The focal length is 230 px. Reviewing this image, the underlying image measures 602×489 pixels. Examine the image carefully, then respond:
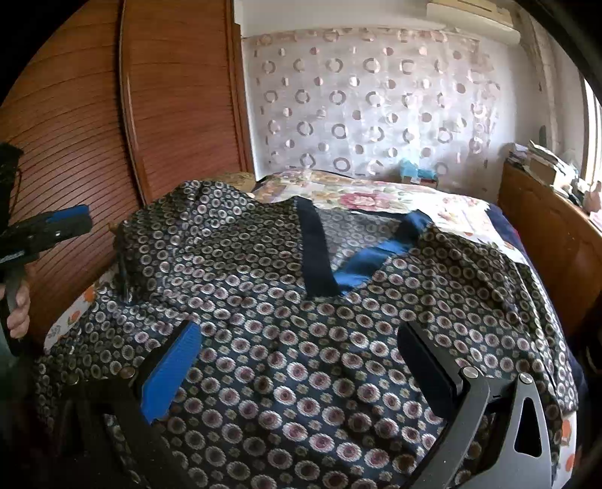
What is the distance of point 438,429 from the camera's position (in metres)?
0.12

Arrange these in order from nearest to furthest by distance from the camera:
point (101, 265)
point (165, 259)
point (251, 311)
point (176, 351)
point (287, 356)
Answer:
point (176, 351) < point (287, 356) < point (251, 311) < point (165, 259) < point (101, 265)

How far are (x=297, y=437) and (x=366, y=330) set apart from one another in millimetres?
124

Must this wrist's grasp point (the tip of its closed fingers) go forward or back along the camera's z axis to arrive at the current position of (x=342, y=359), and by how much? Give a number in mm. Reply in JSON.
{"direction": "forward", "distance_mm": 68}

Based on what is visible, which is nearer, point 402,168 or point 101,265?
point 101,265

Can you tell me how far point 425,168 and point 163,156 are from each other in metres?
1.88

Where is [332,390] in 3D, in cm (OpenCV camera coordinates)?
(2.7, 11.1, 17.3)

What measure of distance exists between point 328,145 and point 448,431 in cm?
212.6

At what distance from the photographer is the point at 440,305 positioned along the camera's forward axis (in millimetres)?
231

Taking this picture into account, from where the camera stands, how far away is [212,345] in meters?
0.22

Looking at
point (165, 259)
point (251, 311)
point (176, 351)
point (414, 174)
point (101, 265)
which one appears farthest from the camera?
point (414, 174)

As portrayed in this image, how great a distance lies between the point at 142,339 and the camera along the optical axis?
0.685 ft

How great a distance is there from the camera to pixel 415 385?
16.4cm

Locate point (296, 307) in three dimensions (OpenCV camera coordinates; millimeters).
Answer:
(-4, 55, 253)

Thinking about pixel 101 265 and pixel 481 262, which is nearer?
pixel 481 262

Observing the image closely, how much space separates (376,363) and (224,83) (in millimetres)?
1344

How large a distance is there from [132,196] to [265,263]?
720 millimetres

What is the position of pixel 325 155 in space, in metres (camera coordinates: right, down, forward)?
(0.226, -0.911, 1.949)

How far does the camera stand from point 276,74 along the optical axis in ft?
5.31

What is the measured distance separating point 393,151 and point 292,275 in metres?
1.86

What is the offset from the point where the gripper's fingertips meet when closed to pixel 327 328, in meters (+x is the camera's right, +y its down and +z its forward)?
(0.026, 0.035, 0.098)

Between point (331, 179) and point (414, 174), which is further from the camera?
point (414, 174)

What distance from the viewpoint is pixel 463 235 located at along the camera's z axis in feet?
2.67

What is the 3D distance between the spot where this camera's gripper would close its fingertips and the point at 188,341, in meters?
0.06

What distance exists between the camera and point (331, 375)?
185 mm

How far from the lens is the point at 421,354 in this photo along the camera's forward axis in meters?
0.08

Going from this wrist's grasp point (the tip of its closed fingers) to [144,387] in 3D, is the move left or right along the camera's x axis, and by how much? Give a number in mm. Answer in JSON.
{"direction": "left", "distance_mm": 53}
